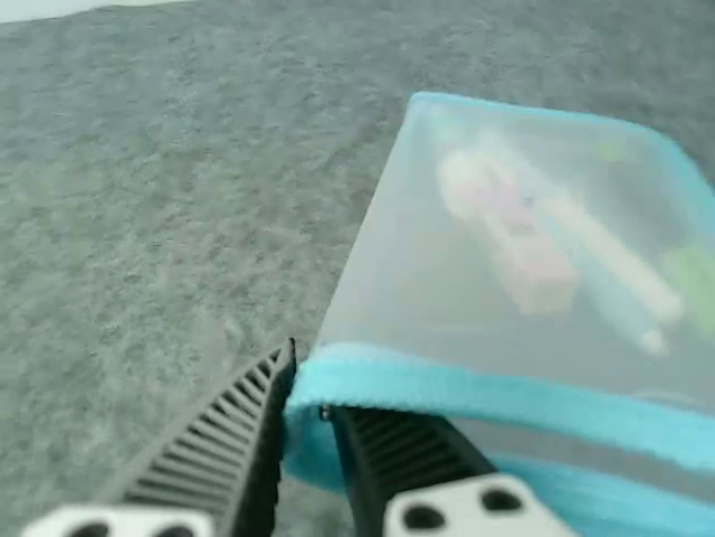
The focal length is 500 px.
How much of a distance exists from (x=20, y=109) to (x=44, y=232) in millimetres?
103

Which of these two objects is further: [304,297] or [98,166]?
[98,166]

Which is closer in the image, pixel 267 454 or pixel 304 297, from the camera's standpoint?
pixel 267 454

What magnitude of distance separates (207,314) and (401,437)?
5.18 inches

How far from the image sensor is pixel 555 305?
180mm

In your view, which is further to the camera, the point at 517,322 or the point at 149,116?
the point at 149,116

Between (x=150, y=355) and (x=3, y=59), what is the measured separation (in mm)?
253

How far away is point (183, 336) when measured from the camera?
7.89 inches

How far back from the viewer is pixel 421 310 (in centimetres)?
18.3

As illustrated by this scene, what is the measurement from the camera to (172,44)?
31.8 cm

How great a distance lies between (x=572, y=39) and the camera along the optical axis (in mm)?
301

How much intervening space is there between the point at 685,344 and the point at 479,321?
0.219ft

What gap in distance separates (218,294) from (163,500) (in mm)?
138

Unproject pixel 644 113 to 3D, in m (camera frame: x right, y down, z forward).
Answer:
(0.148, -0.081, 0.260)

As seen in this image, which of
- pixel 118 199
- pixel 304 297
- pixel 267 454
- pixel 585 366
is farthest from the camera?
pixel 118 199

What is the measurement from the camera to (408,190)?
217mm

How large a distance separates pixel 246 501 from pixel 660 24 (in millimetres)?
352

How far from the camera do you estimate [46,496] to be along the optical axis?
17.0cm

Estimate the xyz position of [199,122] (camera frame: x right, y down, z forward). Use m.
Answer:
(-0.084, -0.080, 0.273)

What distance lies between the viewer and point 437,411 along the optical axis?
99 millimetres

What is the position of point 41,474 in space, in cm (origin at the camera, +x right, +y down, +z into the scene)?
(-10.8, 7.0, 17.4)

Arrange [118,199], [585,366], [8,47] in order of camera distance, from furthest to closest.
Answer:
[8,47] > [118,199] > [585,366]

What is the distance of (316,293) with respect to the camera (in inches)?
8.09
